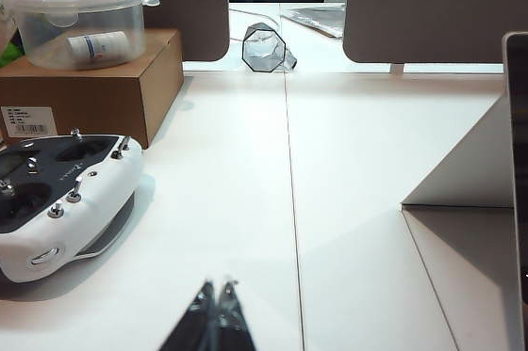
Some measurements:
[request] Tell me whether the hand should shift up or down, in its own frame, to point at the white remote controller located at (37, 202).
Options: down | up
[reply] down
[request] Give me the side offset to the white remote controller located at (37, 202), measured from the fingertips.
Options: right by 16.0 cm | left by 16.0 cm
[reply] left by 16.0 cm
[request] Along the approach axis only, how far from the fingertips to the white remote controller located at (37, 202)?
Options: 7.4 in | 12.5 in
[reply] 7.4 in
